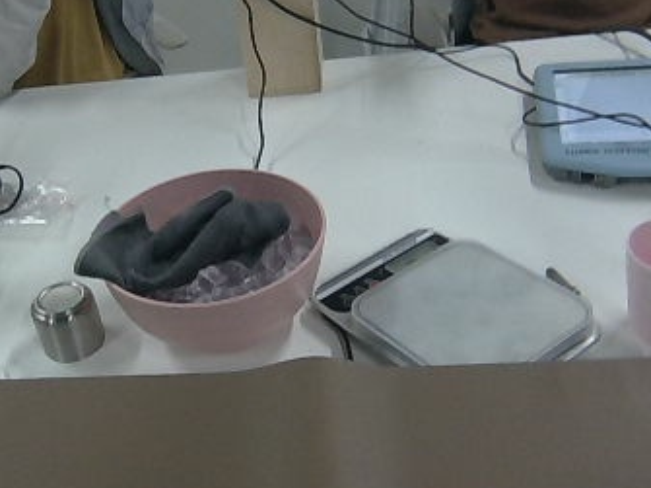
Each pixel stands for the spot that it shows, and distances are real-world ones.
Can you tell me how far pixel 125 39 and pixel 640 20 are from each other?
0.773 meters

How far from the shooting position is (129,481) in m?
0.537

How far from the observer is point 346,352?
0.745 meters

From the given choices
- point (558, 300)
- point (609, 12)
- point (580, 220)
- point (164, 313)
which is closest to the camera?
point (164, 313)

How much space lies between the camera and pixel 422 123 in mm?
1055

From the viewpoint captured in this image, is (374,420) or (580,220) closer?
(374,420)

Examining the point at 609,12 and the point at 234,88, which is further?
the point at 609,12

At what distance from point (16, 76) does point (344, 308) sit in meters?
0.644

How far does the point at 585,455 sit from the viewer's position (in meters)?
0.534

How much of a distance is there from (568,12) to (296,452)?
42.76 inches

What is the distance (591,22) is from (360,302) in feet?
2.841

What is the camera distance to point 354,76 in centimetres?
116.7

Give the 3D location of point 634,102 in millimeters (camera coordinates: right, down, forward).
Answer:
(320, -148, 990)

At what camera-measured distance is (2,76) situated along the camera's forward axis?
3.761ft

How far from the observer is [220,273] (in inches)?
28.73

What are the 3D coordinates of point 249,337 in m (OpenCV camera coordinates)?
(-0.059, 0.073, 0.706)

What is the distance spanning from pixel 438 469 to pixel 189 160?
0.587 m

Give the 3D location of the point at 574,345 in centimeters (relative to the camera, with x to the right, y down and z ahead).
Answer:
(18.8, 7.7, 71.8)

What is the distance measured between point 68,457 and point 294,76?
0.670 m

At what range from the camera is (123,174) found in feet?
3.327

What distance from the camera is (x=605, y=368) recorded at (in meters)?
0.585

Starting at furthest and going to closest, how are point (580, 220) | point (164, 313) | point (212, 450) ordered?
point (580, 220) → point (164, 313) → point (212, 450)
